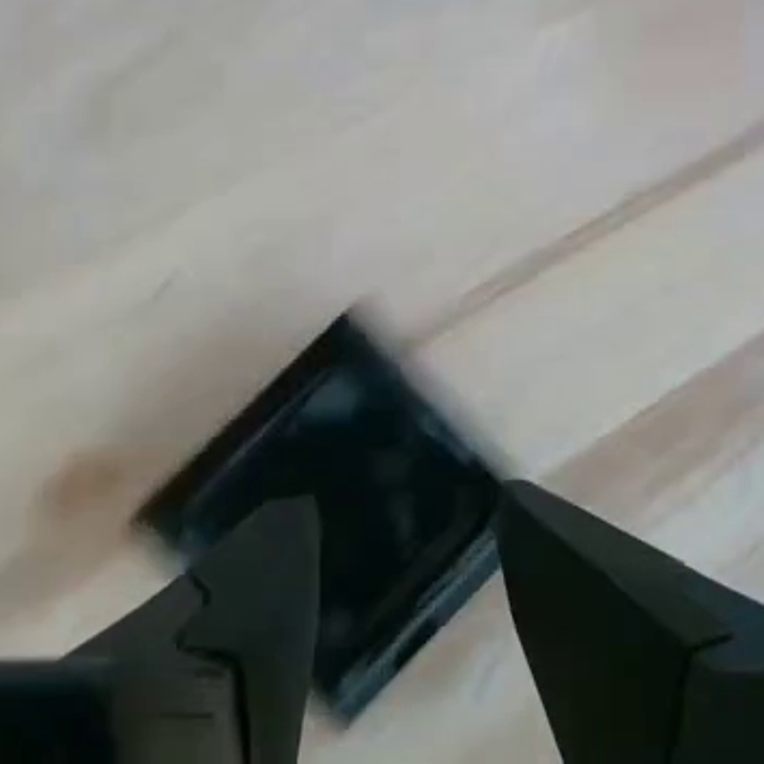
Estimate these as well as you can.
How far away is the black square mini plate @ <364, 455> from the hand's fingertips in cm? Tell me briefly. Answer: The fingertips are 2.9 centimeters from the black square mini plate @ <364, 455>.
